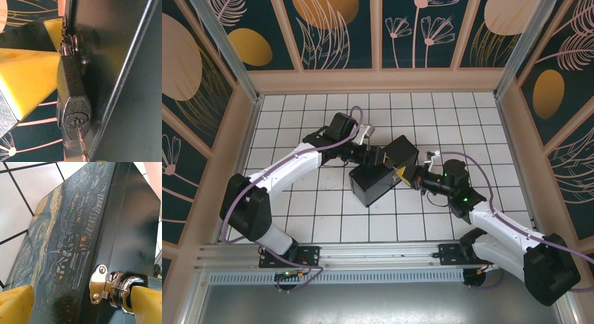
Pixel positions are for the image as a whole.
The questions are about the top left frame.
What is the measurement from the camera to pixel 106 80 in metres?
0.091

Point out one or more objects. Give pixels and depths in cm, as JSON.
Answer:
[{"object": "small grey metal padlock", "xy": [73, 100], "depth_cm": 9.5}]

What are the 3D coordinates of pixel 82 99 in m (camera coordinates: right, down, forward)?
(0.001, 0.008, 0.096)

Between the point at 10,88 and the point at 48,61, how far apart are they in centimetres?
2.5

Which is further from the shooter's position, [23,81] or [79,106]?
[23,81]

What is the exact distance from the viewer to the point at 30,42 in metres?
0.219

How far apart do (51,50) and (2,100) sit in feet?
0.326

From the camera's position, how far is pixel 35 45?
0.730ft

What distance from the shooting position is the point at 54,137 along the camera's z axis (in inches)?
30.10

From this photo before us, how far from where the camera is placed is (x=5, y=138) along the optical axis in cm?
73.2

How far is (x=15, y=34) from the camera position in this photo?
0.685ft

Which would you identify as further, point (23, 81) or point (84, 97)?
point (23, 81)

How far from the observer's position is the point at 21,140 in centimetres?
74.3

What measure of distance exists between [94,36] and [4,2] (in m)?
0.737

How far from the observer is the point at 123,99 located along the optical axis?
89mm

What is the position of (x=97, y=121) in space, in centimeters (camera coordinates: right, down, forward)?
(0.7, 1.8, 10.2)

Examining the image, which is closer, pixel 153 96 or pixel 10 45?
pixel 153 96
